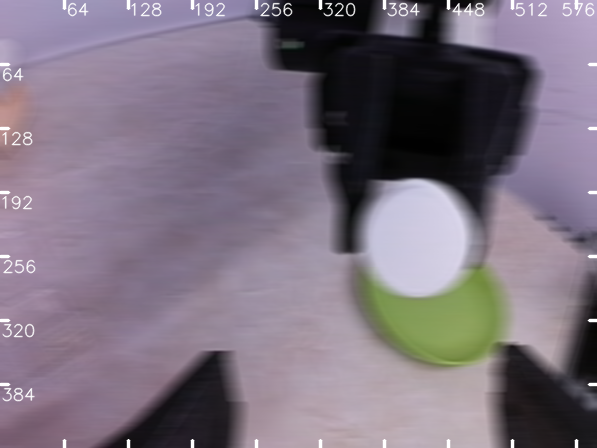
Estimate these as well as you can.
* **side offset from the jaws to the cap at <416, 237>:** Right by 1.3 centimeters.
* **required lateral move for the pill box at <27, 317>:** Left.
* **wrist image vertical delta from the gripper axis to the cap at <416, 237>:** Up by 2.6 centimeters.
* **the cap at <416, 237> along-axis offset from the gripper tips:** 2.1 centimeters.
